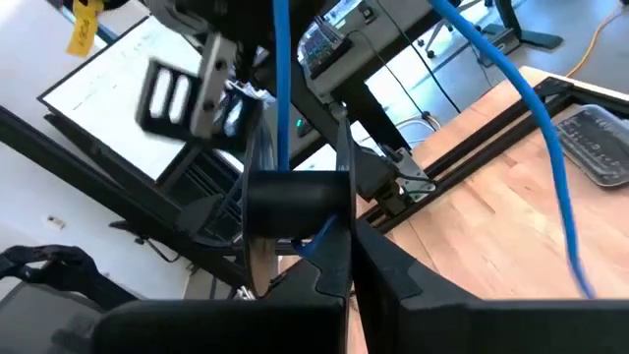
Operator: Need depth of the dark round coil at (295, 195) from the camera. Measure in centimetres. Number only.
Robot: 11.7
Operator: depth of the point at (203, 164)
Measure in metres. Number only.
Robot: 2.962
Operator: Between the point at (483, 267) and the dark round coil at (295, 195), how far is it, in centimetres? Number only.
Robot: 46.2
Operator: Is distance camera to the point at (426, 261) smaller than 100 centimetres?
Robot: Yes
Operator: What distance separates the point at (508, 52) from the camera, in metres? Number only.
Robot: 2.177
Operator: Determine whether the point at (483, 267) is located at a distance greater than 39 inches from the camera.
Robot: No
